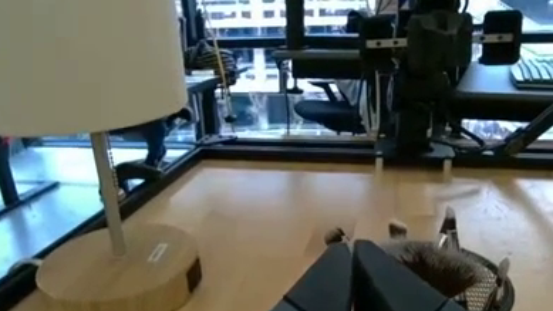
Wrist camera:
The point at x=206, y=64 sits 2513 millimeters from the camera.
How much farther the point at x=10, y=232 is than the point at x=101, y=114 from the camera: 2403 millimeters.
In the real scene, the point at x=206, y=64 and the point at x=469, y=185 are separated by 2042 millimeters, point to point.
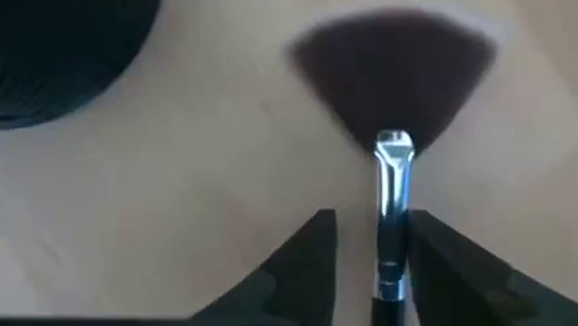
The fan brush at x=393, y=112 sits 97 millimeters from the camera.
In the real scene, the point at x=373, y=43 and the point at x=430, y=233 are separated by 44 millimeters, point to point.
